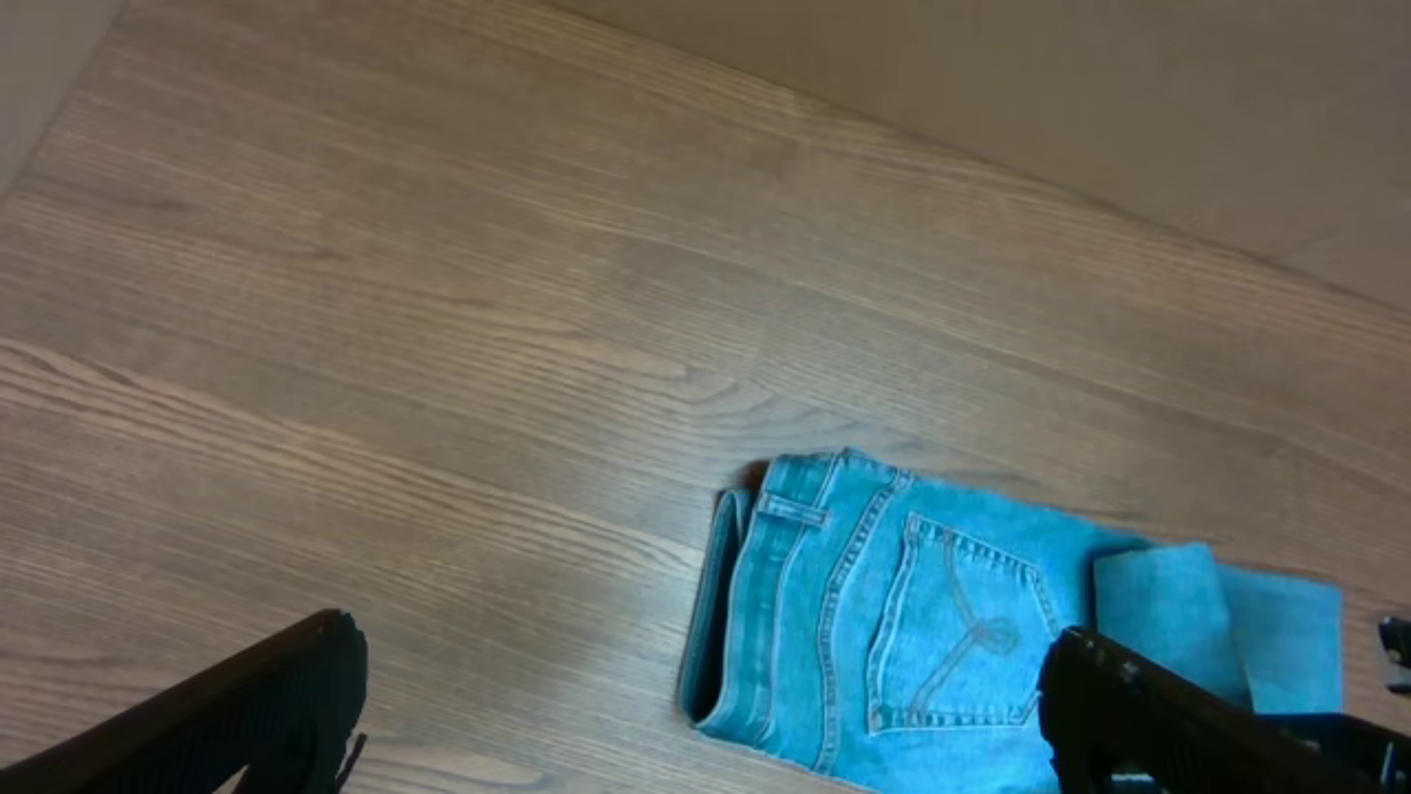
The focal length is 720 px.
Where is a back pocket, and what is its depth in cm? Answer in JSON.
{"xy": [966, 629], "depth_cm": 50.0}
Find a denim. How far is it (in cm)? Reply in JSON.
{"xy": [898, 583], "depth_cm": 49.2}
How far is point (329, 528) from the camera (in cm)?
46.3
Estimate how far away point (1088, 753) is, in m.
0.09
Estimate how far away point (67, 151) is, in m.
0.49
